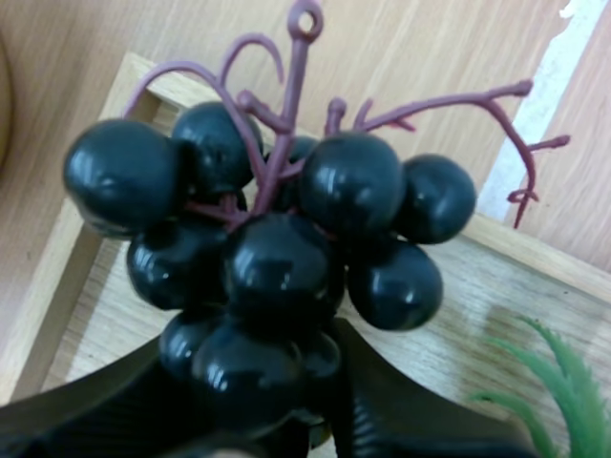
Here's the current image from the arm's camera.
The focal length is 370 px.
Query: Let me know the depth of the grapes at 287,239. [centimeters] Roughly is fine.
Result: 7cm
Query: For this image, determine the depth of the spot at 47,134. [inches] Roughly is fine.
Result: 5in
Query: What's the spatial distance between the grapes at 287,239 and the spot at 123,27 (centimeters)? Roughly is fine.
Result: 12cm
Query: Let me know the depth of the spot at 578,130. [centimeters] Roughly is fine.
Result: 13cm
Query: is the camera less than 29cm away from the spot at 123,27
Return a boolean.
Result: True
